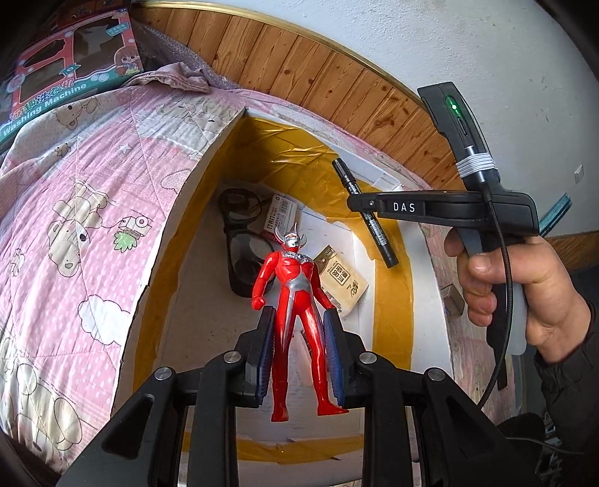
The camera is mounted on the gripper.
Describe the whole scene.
A black gripper reaches over an open white box lined with yellow tape, holding a few small items. On the right, a hand grips a second black device by its handle. The box sits on a patterned quilt beside a wall with wood panelling.
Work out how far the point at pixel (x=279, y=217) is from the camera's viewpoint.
roughly 293 mm
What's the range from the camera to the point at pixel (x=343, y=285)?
roughly 269 mm
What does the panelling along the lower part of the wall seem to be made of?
Wood
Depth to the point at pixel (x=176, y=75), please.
roughly 331 mm
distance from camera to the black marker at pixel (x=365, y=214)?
roughly 225 mm
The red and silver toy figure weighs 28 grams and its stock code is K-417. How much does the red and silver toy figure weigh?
28 grams
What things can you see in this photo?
Toy figure, marker, small boxes, open box, quilt, grippers, hand
